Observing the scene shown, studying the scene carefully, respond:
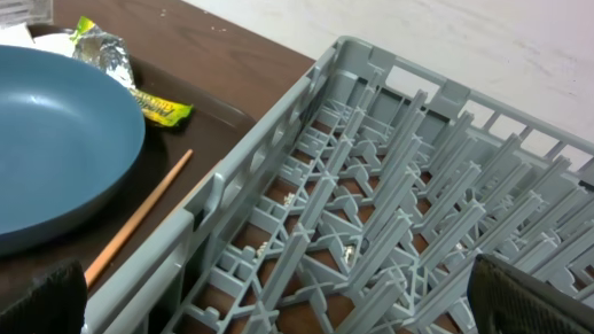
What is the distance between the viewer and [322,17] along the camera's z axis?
573 millimetres

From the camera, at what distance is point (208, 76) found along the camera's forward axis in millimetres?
468

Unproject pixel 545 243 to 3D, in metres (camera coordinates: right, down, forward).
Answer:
(0.175, 0.054, 0.271)

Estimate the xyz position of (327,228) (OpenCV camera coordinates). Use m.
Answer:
(0.025, 0.051, 0.310)

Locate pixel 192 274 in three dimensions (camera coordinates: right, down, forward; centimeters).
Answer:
(-6.5, 6.7, 23.1)

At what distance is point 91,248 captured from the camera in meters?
0.246

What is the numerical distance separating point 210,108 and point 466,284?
0.352m

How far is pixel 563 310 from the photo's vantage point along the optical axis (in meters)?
0.069

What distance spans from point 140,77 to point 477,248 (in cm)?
38.7

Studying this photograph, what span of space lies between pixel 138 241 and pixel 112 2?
437 millimetres

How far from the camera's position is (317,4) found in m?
0.564

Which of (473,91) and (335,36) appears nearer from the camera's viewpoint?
(473,91)

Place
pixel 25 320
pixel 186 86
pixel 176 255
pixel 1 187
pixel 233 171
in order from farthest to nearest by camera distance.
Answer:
1. pixel 186 86
2. pixel 1 187
3. pixel 233 171
4. pixel 176 255
5. pixel 25 320

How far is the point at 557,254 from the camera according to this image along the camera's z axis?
342 millimetres

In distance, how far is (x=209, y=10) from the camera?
2.045ft

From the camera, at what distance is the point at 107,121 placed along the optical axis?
12.11 inches

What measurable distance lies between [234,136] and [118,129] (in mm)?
121

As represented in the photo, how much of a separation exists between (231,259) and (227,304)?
0.031 metres

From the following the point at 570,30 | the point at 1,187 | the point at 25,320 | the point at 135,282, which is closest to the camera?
the point at 25,320

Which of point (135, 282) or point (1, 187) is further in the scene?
point (1, 187)

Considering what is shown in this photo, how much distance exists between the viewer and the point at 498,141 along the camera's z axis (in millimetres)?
450

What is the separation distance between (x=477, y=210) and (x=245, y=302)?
0.574 ft

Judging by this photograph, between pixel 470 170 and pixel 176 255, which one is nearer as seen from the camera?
pixel 176 255
